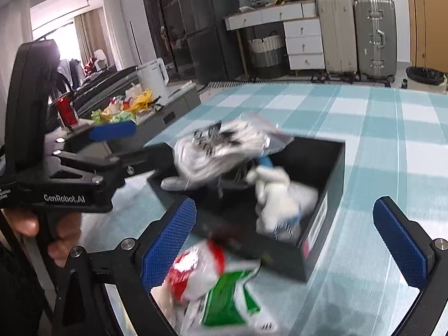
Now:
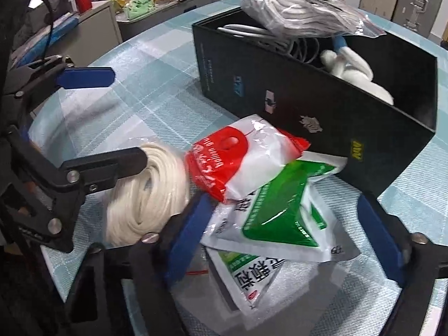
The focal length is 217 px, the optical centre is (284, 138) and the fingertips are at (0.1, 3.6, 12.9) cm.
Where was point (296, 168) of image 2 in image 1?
[227, 277]
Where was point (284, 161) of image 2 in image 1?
[217, 274]
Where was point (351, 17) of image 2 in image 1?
[255, 142]
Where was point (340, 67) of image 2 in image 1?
[261, 184]
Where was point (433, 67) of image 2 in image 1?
[339, 151]
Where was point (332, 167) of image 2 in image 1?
[250, 272]
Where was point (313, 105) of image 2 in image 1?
[232, 233]
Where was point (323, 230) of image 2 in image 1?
[257, 313]
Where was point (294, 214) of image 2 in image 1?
[230, 307]
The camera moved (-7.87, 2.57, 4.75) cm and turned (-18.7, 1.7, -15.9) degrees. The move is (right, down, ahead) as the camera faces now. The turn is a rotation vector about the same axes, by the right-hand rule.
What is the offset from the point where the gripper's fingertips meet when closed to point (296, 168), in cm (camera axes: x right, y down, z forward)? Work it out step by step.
Match in image 1: (227, 277)
Lens distortion: too large to triangulate
Depth ≈ 11.8 cm
Right of the camera = (x - centre x) · depth / focal length = (296 - 284) · 11.8 / 217 = 0.7 cm
Down from the camera = (y - centre y) · depth / focal length = (168 - 138) · 11.8 / 217 = 1.6 cm
Offset = (right, down, depth) - fingertips = (0.7, 1.6, 11.8) - (0.1, 3.6, 12.9) = (0.6, -2.0, -1.1) cm
If I closed now, would that point be between the fingertips? no
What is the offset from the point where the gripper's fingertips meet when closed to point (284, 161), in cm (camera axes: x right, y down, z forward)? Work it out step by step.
Match in image 1: (217, 274)
Lens distortion: too large to triangulate
Depth ≈ 11.6 cm
Right of the camera = (x - centre x) · depth / focal length = (284 - 284) · 11.6 / 217 = 0.0 cm
Down from the camera = (y - centre y) · depth / focal length = (161 - 138) · 11.6 / 217 = 1.2 cm
Offset = (right, down, depth) - fingertips = (0.0, 1.2, 11.6) - (0.1, 3.6, 12.9) = (-0.1, -2.4, -1.3) cm
If I closed now, would that point be between the fingertips? no
